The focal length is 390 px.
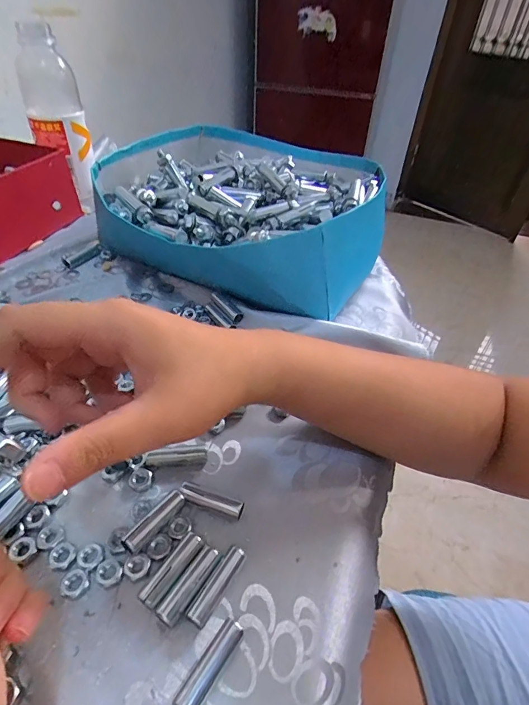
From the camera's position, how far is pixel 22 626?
150 millimetres

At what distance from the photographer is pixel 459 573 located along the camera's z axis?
95.3cm

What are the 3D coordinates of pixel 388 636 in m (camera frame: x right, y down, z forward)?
(0.092, 0.210, 0.291)

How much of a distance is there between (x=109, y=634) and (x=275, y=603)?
82 millimetres

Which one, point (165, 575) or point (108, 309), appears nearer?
point (108, 309)

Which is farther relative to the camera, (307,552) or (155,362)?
(307,552)

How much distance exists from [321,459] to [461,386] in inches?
4.32

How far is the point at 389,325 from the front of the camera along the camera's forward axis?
1.231 feet

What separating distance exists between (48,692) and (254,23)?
208.0cm

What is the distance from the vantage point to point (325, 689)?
18.1 cm

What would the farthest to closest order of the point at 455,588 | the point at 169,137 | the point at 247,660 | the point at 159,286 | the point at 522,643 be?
1. the point at 455,588
2. the point at 169,137
3. the point at 159,286
4. the point at 522,643
5. the point at 247,660

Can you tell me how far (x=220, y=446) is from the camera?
10.58 inches

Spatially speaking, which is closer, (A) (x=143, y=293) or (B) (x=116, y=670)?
(B) (x=116, y=670)

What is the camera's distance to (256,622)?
197mm

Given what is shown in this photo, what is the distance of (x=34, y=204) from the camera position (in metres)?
0.451

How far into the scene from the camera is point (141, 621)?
7.68 inches

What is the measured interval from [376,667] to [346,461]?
0.482 ft

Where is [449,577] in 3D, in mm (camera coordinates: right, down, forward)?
(451, 551, 957)

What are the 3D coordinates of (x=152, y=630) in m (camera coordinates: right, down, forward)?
(-0.055, 0.137, 0.193)

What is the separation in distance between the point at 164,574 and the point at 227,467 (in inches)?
2.89

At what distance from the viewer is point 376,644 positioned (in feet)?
0.935

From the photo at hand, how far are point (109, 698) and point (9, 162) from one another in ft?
1.845

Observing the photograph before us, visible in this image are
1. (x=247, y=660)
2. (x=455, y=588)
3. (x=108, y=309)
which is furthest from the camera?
(x=455, y=588)
